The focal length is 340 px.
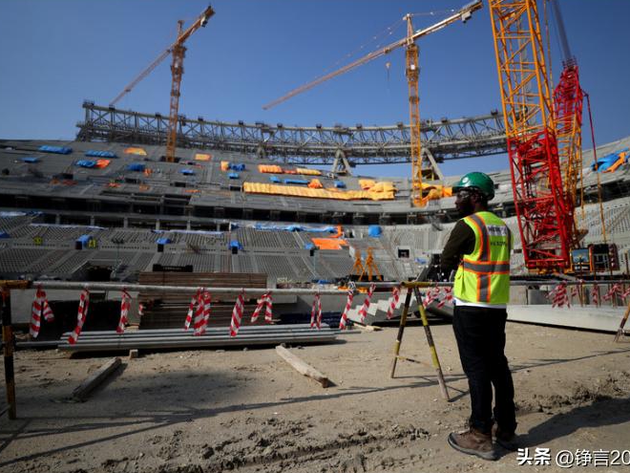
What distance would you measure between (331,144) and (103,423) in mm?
67219

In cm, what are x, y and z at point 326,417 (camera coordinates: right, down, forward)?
(12, 173, 332)

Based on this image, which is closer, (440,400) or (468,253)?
(468,253)

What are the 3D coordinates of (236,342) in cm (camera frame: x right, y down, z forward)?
(-169, 228, 746)

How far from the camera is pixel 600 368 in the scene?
5242 millimetres

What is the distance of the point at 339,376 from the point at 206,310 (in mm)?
2517

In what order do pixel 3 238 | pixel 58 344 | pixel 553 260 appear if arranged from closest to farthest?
1. pixel 58 344
2. pixel 553 260
3. pixel 3 238

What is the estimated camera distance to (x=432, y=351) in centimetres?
399

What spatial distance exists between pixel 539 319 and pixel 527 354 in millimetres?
5786

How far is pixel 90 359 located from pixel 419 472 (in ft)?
20.7

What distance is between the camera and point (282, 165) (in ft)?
197

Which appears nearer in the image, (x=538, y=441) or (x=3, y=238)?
(x=538, y=441)

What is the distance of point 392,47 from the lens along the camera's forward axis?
6224cm

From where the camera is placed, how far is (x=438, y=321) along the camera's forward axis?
13.2 meters

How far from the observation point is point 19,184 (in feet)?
129

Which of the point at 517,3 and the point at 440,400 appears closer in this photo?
the point at 440,400

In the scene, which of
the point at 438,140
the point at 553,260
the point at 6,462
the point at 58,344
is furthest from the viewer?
the point at 438,140

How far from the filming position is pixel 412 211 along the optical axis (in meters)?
46.5

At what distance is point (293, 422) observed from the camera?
3187mm

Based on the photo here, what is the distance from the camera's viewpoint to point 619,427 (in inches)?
118

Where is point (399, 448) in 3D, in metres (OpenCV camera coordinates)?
(0.66, 1.65, 2.68)

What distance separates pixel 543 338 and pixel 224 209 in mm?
39782

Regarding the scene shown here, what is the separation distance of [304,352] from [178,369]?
250 cm
